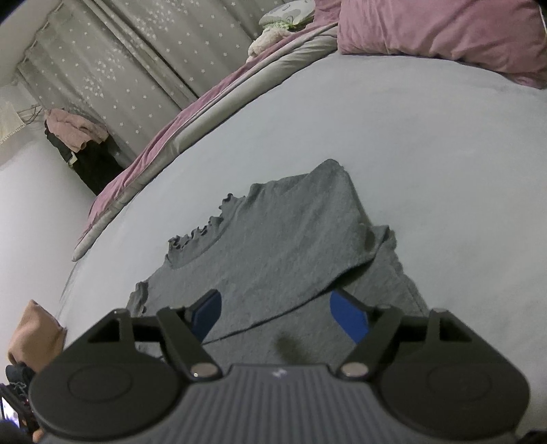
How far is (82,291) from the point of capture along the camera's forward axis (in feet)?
2.216

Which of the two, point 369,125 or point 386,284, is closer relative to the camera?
point 386,284

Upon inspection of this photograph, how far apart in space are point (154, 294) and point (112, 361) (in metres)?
0.321

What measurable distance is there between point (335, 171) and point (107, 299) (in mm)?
526

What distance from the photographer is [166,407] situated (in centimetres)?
4.0

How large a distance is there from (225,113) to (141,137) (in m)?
1.796

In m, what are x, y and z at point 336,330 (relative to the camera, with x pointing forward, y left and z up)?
(0.155, -0.038, -0.063)

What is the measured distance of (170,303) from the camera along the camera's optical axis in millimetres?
294

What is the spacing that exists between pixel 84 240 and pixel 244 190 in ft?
3.999

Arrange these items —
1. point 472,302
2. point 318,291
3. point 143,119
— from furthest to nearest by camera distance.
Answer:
1. point 143,119
2. point 318,291
3. point 472,302

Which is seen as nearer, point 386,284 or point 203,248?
point 386,284

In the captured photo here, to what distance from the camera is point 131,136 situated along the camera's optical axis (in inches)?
80.96

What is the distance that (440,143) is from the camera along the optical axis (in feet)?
0.657

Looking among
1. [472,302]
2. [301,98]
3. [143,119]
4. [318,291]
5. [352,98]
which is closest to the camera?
[472,302]

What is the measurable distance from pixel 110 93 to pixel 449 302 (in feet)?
8.877

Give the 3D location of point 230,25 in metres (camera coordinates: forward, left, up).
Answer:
(1.587, 0.402, 1.782)

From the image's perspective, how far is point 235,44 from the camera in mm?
1709

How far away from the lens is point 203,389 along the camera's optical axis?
47 mm

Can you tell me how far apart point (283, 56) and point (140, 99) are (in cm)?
183.9

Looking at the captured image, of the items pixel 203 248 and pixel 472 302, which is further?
pixel 203 248

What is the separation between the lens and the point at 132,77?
5.576 feet

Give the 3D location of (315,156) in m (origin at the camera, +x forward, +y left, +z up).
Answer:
(0.312, -0.049, 0.099)

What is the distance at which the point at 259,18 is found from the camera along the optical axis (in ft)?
5.305
